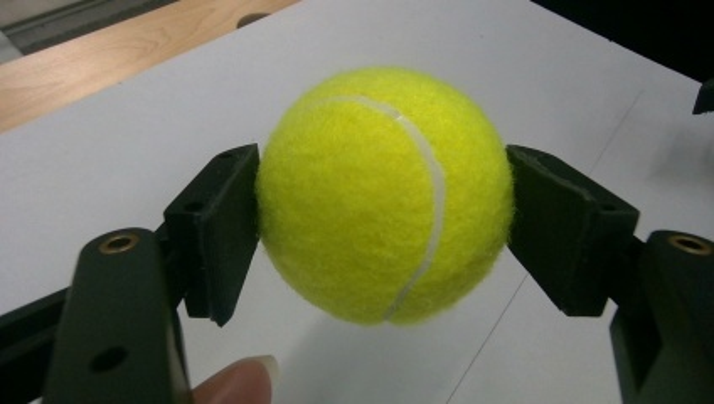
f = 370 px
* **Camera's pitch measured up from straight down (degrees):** 35
